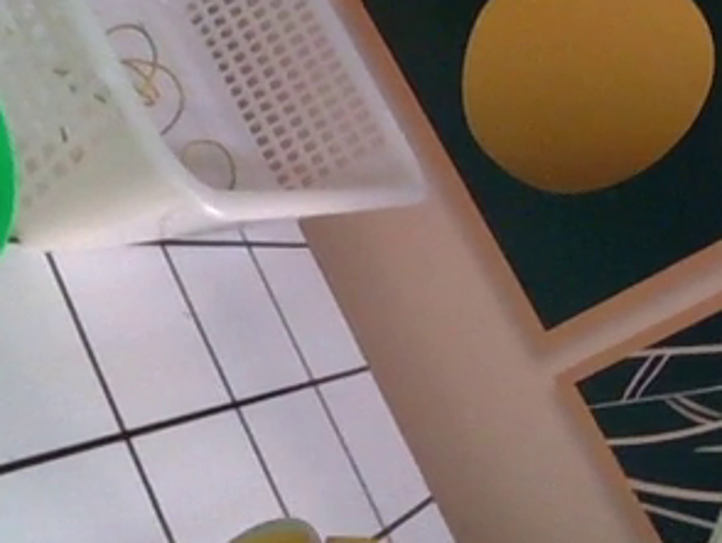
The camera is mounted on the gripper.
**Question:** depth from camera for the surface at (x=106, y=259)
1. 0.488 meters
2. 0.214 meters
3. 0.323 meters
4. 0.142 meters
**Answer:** 1

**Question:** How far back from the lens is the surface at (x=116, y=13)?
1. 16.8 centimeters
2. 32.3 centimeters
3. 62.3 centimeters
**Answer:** 3

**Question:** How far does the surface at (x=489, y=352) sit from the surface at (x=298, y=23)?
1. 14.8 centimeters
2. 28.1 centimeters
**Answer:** 2

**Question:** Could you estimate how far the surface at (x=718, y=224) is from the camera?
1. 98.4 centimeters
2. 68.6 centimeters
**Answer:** 2

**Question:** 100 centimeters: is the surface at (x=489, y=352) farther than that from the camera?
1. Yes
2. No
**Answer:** 2

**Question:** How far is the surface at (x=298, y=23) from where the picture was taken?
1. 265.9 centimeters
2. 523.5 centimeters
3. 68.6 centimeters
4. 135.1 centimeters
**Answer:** 3

